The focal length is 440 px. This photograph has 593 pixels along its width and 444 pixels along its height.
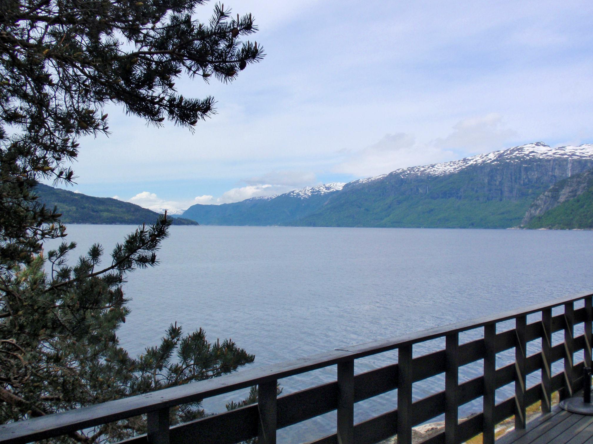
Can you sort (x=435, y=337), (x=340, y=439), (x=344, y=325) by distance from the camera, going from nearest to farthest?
(x=340, y=439)
(x=435, y=337)
(x=344, y=325)

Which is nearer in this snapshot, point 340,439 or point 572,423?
point 340,439

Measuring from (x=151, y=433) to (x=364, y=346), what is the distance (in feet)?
3.56

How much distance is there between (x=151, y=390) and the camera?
219 inches

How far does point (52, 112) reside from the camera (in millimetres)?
3810

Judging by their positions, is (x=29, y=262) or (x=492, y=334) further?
(x=29, y=262)

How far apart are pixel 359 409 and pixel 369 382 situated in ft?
35.2

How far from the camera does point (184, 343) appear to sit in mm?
5192

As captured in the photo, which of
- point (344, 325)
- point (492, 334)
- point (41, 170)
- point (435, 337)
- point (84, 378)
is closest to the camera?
point (435, 337)

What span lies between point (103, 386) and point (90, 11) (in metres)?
4.10

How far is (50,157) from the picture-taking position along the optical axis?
13.0ft

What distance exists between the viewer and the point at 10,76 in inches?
142

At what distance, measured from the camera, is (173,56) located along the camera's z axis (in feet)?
12.3

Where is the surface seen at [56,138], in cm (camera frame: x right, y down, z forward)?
(-214, -74, 393)

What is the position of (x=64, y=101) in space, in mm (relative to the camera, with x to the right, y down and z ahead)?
(-2010, -1045, 3827)

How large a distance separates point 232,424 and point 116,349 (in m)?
4.89

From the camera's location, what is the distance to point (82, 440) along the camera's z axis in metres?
2.69

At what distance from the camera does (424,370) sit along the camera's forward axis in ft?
8.57

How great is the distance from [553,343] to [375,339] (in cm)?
735

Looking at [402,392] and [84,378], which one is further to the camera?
[84,378]

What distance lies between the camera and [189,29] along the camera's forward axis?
3790mm

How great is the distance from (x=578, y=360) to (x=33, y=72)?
19265 mm

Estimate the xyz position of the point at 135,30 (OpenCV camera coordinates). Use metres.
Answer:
(-1.38, -1.65, 3.79)
